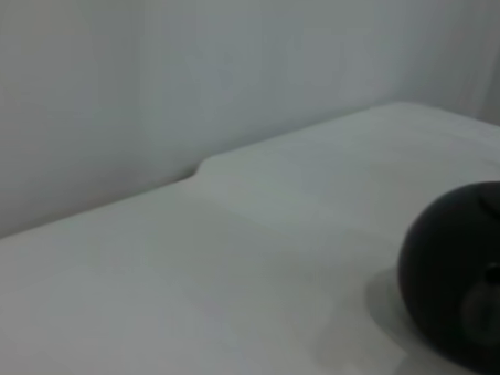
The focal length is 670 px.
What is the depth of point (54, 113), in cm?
49.9
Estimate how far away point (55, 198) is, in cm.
53.6
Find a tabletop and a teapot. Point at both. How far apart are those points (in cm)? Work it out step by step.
Tabletop: pixel (86, 331), depth ≈ 38.7 cm
Teapot: pixel (460, 280), depth ≈ 35.2 cm
Difference across the image ≈ 20.1 cm
Depth difference = 38.7 − 35.2 = 3.5 cm
Total distance = √(difference across the image² + depth difference²) = √(20.1² + 3.5²) = 20.4 cm
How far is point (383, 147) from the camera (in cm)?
70.4
